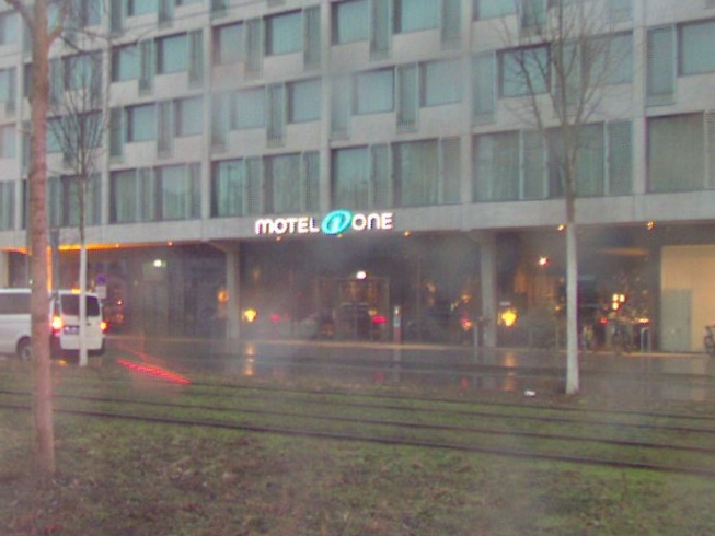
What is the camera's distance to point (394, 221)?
41568 mm

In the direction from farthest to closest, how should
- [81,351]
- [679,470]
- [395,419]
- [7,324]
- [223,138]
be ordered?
1. [223,138]
2. [7,324]
3. [81,351]
4. [395,419]
5. [679,470]

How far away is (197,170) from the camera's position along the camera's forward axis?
152ft

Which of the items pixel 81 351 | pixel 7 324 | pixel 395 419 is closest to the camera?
pixel 395 419

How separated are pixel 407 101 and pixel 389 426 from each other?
31170 millimetres

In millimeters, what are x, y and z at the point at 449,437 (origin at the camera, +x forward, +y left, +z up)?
(10461, -794, -1515)

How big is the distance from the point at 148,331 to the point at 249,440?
52.9m

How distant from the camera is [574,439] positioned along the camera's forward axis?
35.9 ft

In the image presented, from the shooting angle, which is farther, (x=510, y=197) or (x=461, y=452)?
(x=510, y=197)

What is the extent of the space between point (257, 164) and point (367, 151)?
510 cm

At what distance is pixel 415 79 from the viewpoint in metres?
41.5

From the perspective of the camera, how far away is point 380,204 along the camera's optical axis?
4202cm

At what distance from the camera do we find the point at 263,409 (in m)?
13.0

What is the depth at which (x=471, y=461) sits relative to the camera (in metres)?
8.96

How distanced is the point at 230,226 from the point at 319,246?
375cm

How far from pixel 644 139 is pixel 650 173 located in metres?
1.11

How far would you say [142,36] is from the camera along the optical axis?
8.30 meters

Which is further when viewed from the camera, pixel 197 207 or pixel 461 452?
pixel 197 207

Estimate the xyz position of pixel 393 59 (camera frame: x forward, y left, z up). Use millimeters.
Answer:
(41949, -1200, 7562)

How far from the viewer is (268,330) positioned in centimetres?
5713

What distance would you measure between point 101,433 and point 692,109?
1193 inches

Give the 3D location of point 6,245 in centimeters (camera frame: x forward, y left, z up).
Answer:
(5172, 1717, 108)

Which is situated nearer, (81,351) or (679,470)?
(679,470)
